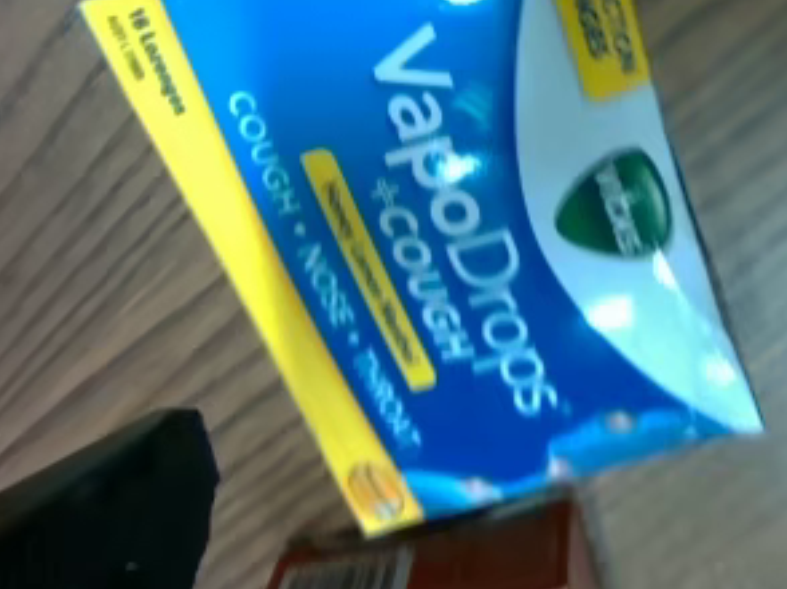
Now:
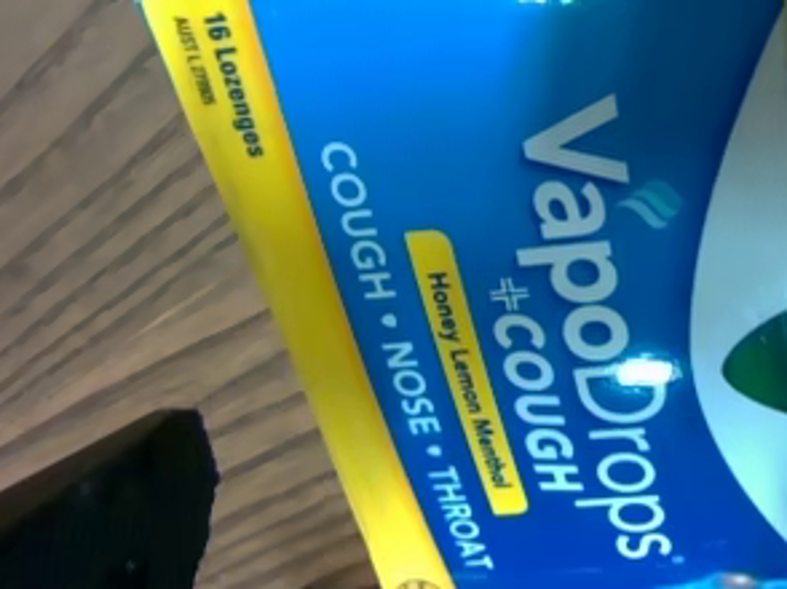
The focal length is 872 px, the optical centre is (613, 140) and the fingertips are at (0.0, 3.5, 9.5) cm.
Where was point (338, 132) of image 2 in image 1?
[239, 84]
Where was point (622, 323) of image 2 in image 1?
[472, 200]
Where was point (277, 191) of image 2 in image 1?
[199, 139]
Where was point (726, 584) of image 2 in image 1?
[610, 424]
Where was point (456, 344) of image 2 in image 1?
[353, 240]
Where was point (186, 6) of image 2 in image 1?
[114, 7]
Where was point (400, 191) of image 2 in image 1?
[291, 122]
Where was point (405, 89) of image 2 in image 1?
[282, 43]
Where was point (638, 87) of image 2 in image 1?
[446, 13]
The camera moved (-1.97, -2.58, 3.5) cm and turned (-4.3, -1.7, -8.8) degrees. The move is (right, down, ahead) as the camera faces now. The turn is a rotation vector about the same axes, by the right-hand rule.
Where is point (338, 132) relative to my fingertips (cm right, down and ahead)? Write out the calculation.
Match in image 1: (239, 84)
Lens distortion: small
With the camera's turn undone = (239, 84) rotated by (4.3, 1.7, 8.8) degrees = (283, -36)
Parallax in y = -36 − 132 = -168 px
Pixels from centre = -36 − 140 = -176 px
Depth = (focal length × move down − pixels from centre × move ahead) / parallax = (872 × (-2.58) − (-176) × 3.5) / (-168) = (-2249.76 − (-616)) / (-168) = -1633.76 / (-168) = 9.7 cm
Right of the camera = (x − centre x) × depth / focal length = (338 − 613) × 9.7 / 872 = -3.1 cm
Down from the camera = (y − centre y) × depth / focal length = (132 − 140) × 9.7 / 872 = -0.1 cm
Offset = (right, down, depth) − fingertips = (-3.1, -0.1, 9.7) − (0.0, 3.5, 9.5) = (-3.1, -3.6, 0.2) cm
Between the fingers? no
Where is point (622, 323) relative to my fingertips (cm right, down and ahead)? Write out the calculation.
Match in image 1: (472, 200)
Lens distortion: small
With the camera's turn undone = (472, 200) rotated by (4.3, 1.7, 8.8) degrees = (496, 114)
Parallax in y = 114 − 323 = -209 px
Pixels from centre = 114 − 140 = -26 px
Depth = (focal length × move down − pixels from centre × move ahead) / parallax = (872 × (-2.58) − (-26) × 3.5) / (-209) = (-2249.76 − (-91)) / (-209) = -2158.76 / (-209) = 10.3 cm
Right of the camera = (x − centre x) × depth / focal length = (622 − 613) × 10.3 / 872 = 0.1 cm
Down from the camera = (y − centre y) × depth / focal length = (323 − 140) × 10.3 / 872 = 2.2 cm
Offset = (right, down, depth) − fingertips = (0.1, 2.2, 10.3) − (0.0, 3.5, 9.5) = (0.1, -1.3, 0.8) cm
Between the fingers? maybe
